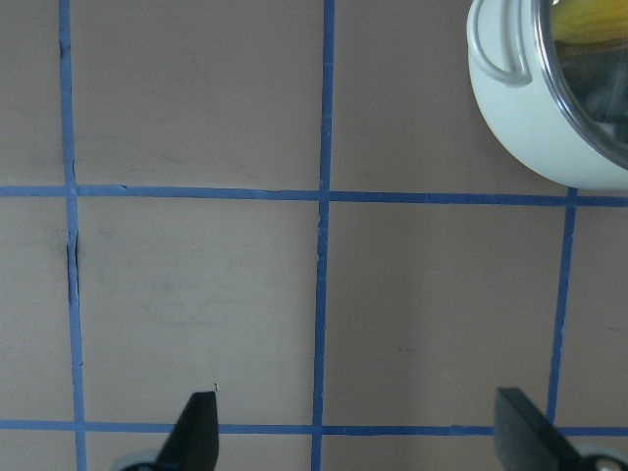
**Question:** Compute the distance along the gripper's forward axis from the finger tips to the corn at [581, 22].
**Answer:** About 8.2 inches.

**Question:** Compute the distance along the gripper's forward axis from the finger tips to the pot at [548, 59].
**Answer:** About 5.8 inches.

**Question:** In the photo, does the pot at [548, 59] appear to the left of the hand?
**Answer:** No.

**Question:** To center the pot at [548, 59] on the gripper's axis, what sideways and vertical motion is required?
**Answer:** It's 5.4 inches right and 6.2 inches up in the gripper's frame.

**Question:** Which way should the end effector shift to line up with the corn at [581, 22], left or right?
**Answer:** Right, I think.

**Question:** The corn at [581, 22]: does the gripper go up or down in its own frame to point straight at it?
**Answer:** It's up.

